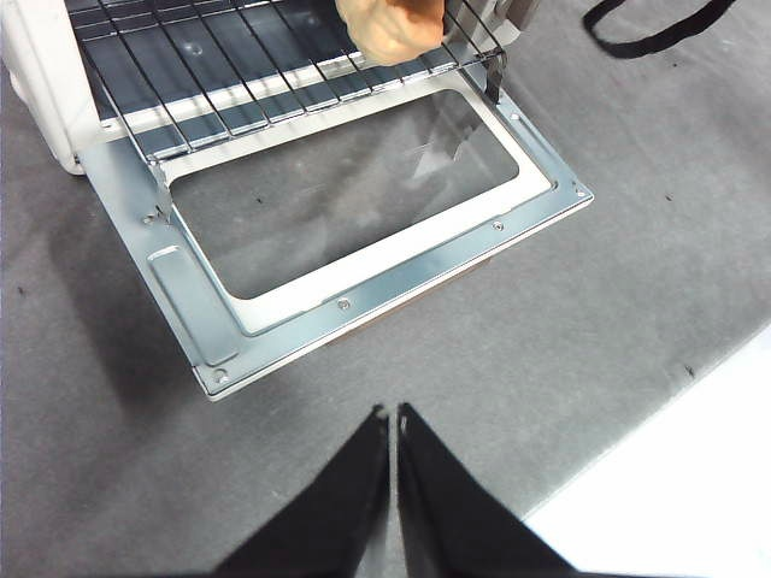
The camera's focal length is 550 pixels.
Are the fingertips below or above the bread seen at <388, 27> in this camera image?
Below.
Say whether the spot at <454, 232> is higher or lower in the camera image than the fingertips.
Higher.
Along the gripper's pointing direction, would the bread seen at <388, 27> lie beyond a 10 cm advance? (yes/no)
Yes.
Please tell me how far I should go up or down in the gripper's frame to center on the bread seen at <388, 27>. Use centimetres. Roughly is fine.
10 cm up.
